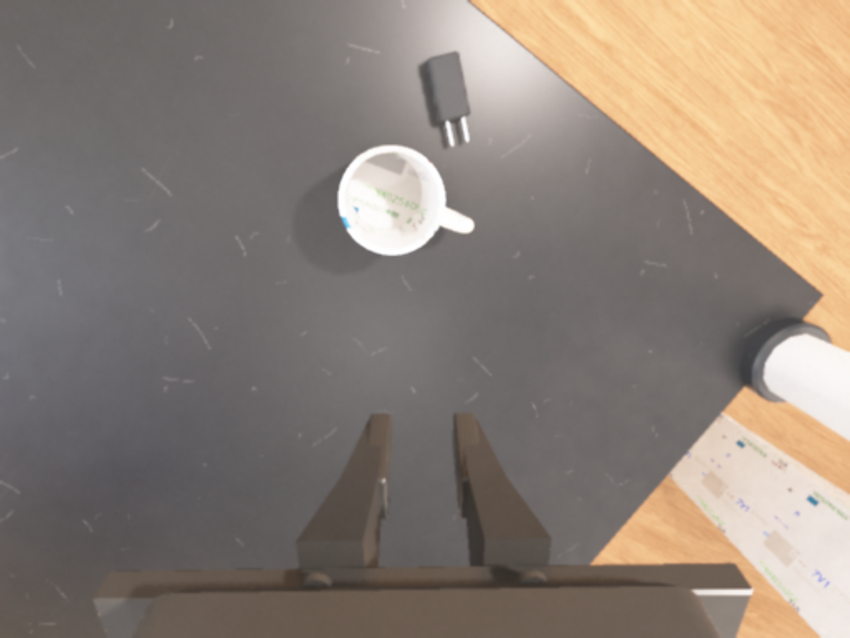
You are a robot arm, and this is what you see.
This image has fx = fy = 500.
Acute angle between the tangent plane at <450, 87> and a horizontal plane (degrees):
0 degrees
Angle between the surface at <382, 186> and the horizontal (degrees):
0 degrees
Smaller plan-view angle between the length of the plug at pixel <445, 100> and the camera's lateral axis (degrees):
76 degrees
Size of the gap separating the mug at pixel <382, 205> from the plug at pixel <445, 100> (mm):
30 mm
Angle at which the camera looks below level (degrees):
69 degrees
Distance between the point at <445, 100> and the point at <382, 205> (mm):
94 mm
